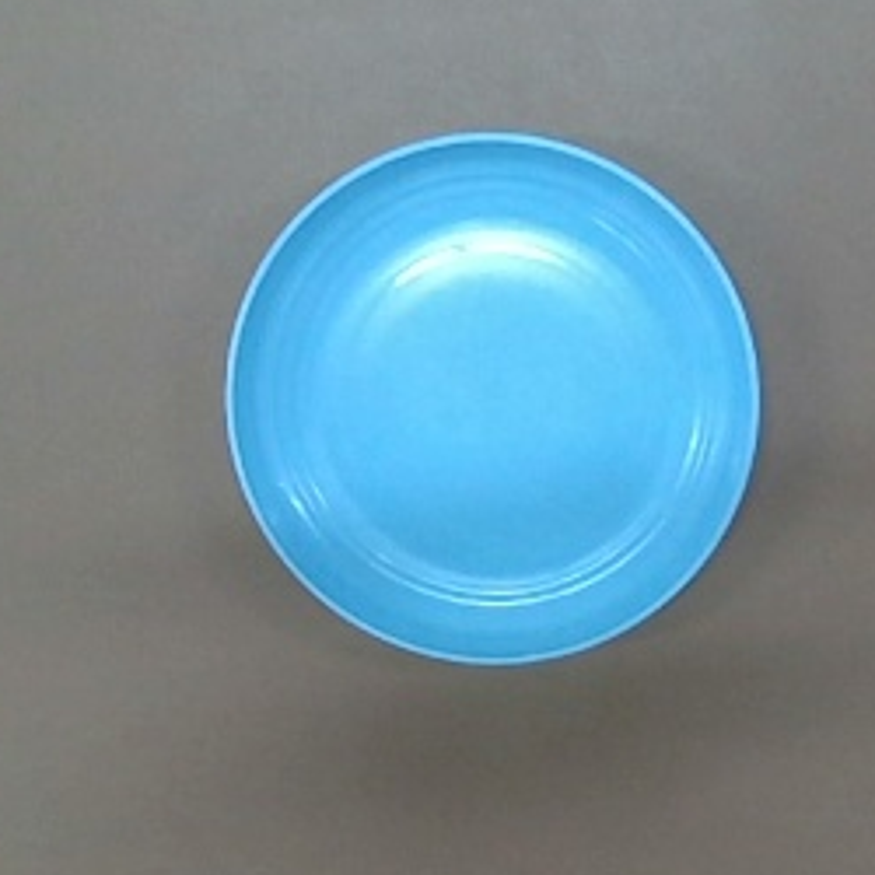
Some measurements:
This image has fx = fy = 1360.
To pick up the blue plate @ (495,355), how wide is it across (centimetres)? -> 19.6 cm.
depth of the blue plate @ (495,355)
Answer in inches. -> 20.2 in.
